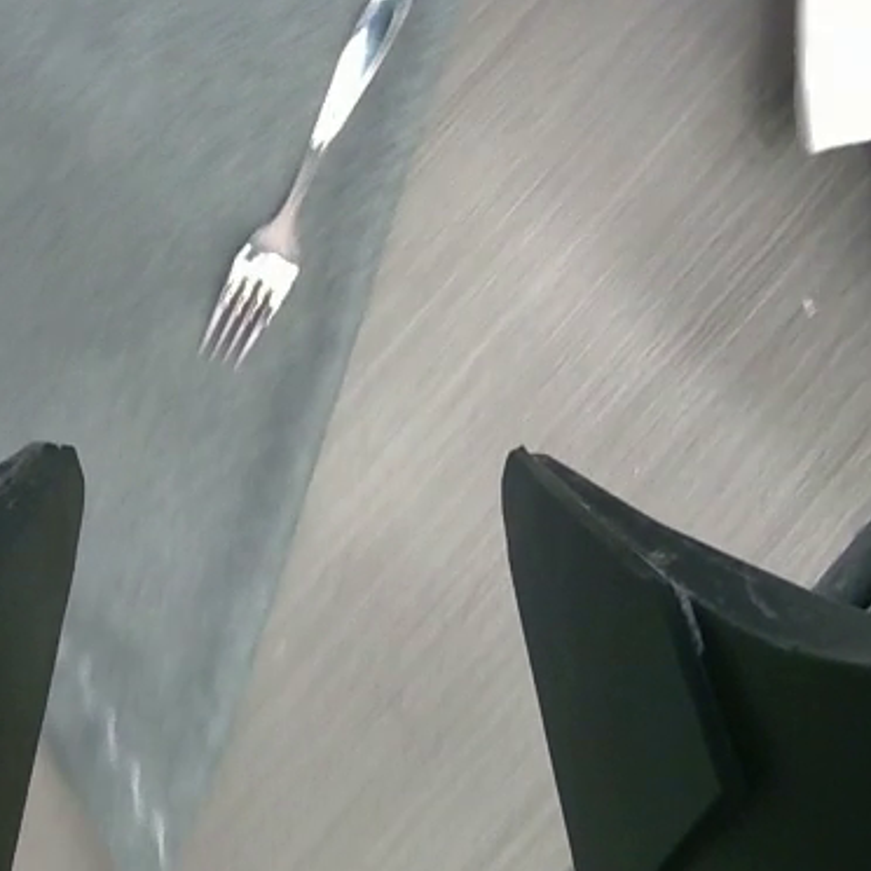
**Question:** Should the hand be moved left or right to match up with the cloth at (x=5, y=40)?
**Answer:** Left.

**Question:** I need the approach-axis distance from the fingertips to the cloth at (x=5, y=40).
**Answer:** 9.5in.

